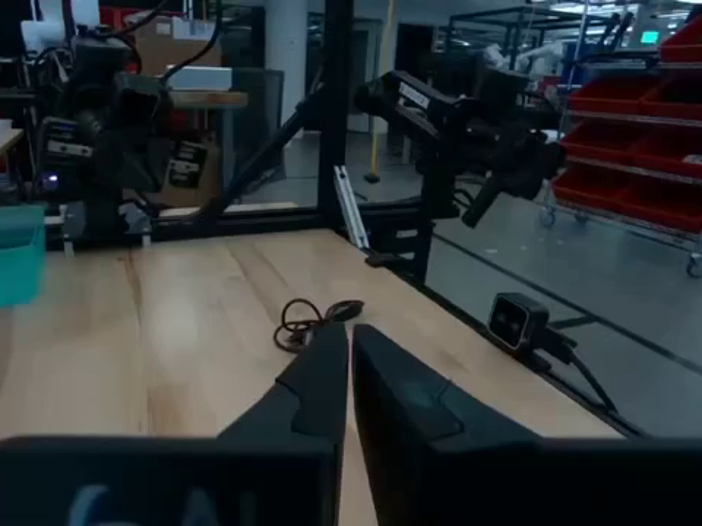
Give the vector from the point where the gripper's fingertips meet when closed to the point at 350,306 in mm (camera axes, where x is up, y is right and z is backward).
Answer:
(-29, -3, -427)

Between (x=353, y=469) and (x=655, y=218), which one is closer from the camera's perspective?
(x=353, y=469)

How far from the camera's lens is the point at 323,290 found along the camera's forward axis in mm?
601

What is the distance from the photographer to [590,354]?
7.084 ft

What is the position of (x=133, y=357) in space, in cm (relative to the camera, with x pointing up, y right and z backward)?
(-8.8, -20.3, -42.5)

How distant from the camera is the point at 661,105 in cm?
299.6

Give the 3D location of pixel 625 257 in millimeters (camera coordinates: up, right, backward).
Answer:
(35, 1891, -3424)

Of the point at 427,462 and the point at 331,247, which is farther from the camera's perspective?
the point at 331,247

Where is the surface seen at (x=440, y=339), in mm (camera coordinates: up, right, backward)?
(-82, 94, -513)

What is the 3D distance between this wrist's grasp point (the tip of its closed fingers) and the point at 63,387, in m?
0.369

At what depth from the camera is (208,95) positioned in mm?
2097

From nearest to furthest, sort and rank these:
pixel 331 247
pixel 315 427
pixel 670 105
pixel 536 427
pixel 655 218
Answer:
pixel 315 427
pixel 536 427
pixel 331 247
pixel 670 105
pixel 655 218

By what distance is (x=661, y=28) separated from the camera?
11.675 ft

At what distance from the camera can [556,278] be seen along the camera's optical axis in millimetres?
2959

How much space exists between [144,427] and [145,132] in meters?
0.328

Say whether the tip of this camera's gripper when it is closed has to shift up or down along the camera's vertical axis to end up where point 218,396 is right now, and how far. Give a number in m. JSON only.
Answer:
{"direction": "down", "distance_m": 0.092}

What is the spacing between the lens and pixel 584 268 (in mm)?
3165

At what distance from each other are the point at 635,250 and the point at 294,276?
3.642m

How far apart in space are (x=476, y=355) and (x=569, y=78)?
366.3cm

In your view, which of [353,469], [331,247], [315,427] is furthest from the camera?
[331,247]

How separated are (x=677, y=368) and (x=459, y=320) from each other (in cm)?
203.0

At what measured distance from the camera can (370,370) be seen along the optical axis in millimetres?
88

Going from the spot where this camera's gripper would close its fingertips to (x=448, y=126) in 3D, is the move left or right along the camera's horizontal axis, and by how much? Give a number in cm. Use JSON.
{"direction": "right", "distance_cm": 15.6}

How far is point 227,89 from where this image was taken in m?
2.175

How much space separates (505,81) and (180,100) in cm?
171.3

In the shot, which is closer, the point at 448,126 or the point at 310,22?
the point at 448,126

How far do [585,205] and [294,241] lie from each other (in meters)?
3.389
